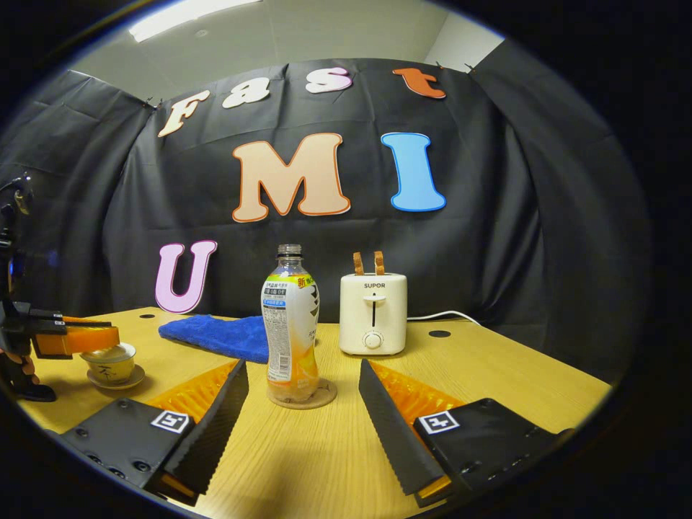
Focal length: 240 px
Question: please estimate depth for the surface at (305, 168)
(in millimeters) Tell me briefly.
Answer: 666 mm or so.

Question: Can you tell how far the surface at (378, 312) is from the camera (millimeters)? Tell me briefly.
Answer: Its depth is about 408 mm.

Question: The surface at (258, 286) is how far from the camera (millimeters)? Tell me briefly.
Answer: 726 mm, roughly.

Question: dist the surface at (305, 168) to the surface at (336, 355) (millimeters)? Tell me briefly.
Answer: The distance is about 600 mm.

Question: Of the surface at (396, 175) and the surface at (336, 355), which sits deeper in the scene? Tell me briefly.
Answer: I think the surface at (396, 175).

Question: What distance separates the surface at (258, 286) from the surface at (396, 175) (millimeters)? Tell me briefly.
Answer: About 603 mm.

Question: What is the Euclidean distance between the surface at (378, 312) and the surface at (195, 298) (millimeters)? Tell me briefly.
Answer: Estimated: 632 mm.

